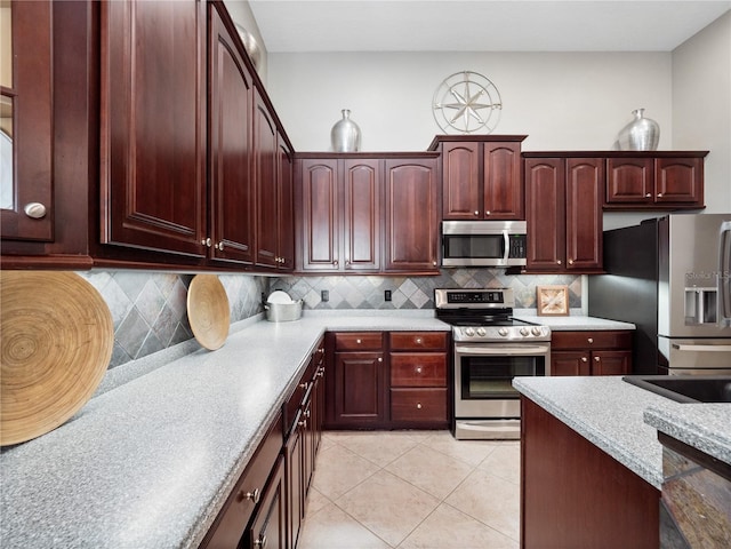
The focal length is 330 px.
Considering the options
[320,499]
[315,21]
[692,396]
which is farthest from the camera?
[315,21]

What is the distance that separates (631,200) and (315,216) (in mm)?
2888

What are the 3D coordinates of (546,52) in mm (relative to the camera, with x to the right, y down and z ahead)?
(1837, -2254, 3324)

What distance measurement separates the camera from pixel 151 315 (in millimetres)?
1421

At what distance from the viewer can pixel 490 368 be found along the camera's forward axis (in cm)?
266

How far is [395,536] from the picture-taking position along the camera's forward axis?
1.63 metres

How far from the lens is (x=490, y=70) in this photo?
3.31 metres

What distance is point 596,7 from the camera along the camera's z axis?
2.76 m

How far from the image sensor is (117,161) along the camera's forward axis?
2.35 feet

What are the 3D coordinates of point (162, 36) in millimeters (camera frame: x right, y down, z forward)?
(-565, -664, 914)

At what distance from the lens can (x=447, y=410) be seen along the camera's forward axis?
2709 millimetres

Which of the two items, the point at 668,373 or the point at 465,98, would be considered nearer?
the point at 668,373

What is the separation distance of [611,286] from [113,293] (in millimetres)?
3553

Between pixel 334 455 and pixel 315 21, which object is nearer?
pixel 334 455

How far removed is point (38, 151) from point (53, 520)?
2.07ft

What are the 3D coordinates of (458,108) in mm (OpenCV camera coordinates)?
(942, -1682, 3316)

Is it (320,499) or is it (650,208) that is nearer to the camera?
(320,499)

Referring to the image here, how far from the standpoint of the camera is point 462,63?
3.30 m

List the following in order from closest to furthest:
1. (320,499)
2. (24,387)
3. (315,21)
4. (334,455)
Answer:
(24,387) → (320,499) → (334,455) → (315,21)

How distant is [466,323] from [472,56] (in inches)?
105

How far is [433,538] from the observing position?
1.63 meters

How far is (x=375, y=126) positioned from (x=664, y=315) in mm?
2884

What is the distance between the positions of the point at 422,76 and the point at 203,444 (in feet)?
11.8
